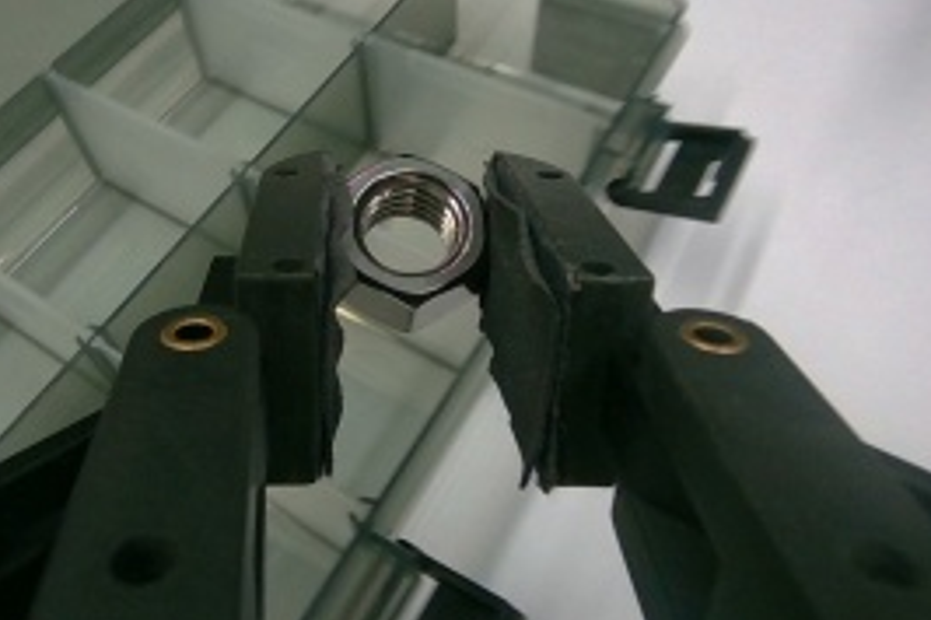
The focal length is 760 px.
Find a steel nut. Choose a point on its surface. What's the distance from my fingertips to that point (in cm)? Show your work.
Where the fingertips would meet: at (427, 262), depth ≈ 11.2 cm
Steel nut: at (404, 187), depth ≈ 10.3 cm
Forward = object depth - fingertip depth = 10.3 - 11.2 = -0.9 cm
Right of the fingertips ≈ -0.4 cm
Down from the fingertips ≈ -1.0 cm
Total distance = sqrt(forward^2 + right^2 + down^2) = sqrt((-0.9)^2 + (-0.4)^2 + (-1.0)^2) = 1.4 cm
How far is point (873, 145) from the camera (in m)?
0.21
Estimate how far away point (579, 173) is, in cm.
17.8
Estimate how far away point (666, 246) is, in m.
0.20
